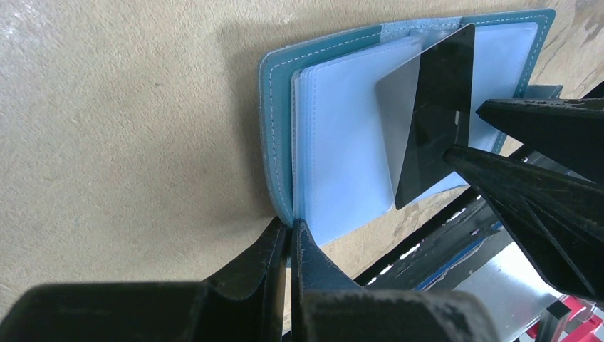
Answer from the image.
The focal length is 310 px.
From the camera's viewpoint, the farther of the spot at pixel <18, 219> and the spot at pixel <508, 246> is the spot at pixel <508, 246>.
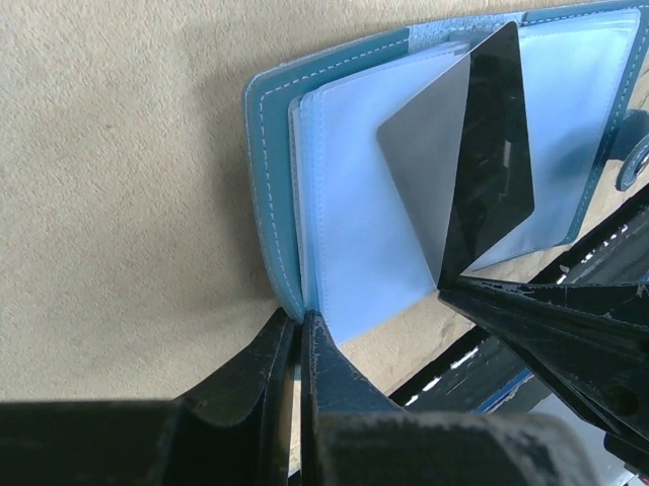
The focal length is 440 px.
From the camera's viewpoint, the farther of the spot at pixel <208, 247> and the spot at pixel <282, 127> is the spot at pixel <208, 247>.
